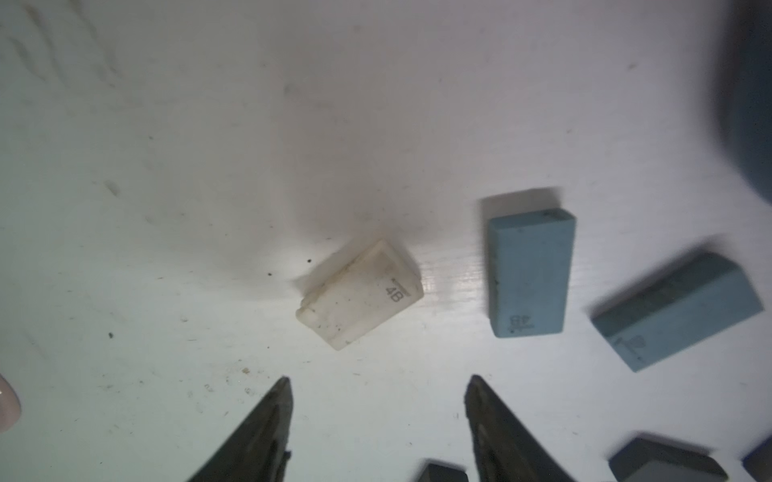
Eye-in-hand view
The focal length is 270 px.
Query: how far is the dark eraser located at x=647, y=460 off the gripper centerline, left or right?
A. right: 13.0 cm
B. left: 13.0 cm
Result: A
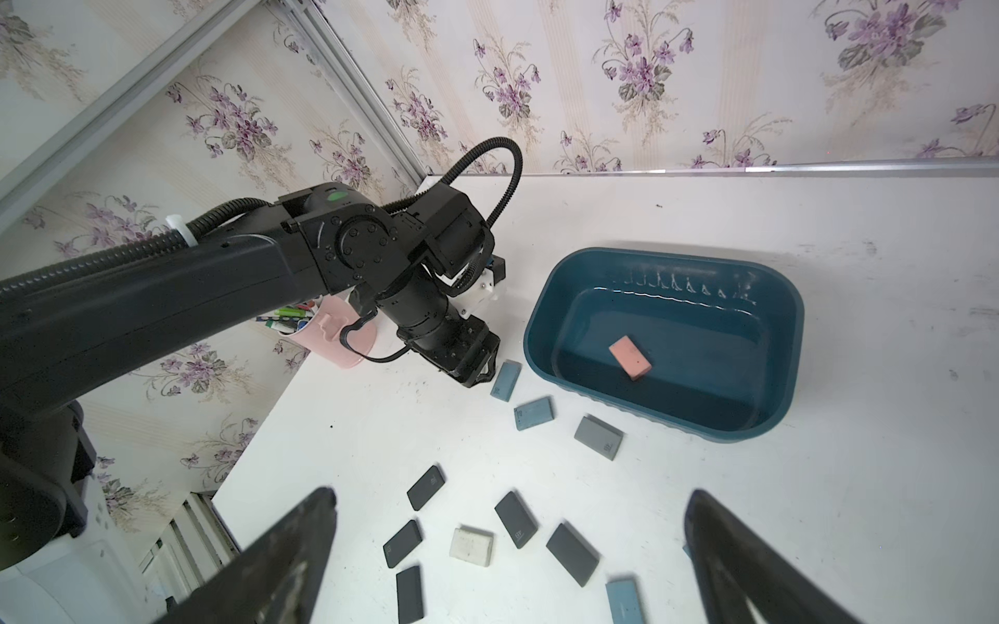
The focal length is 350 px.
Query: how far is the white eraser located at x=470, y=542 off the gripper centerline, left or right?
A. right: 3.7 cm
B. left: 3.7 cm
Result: B
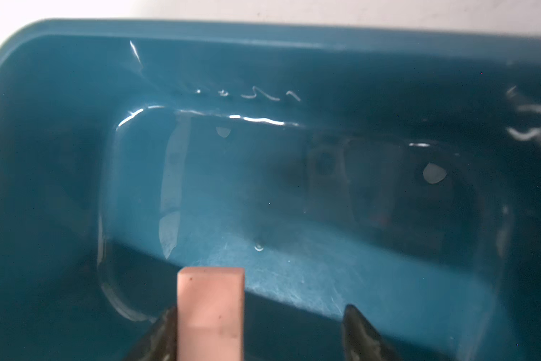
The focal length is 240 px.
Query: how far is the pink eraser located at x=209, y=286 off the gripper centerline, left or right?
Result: left: 1.8 cm
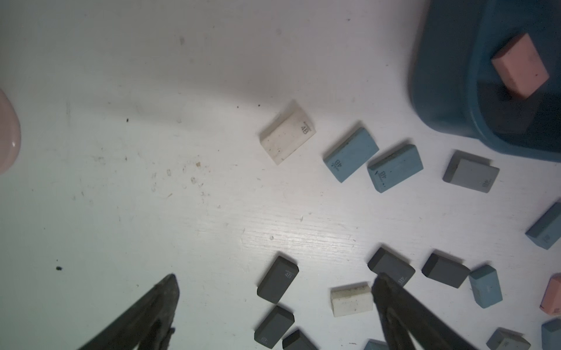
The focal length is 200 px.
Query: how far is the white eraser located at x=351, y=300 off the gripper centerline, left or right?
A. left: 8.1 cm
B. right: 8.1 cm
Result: B
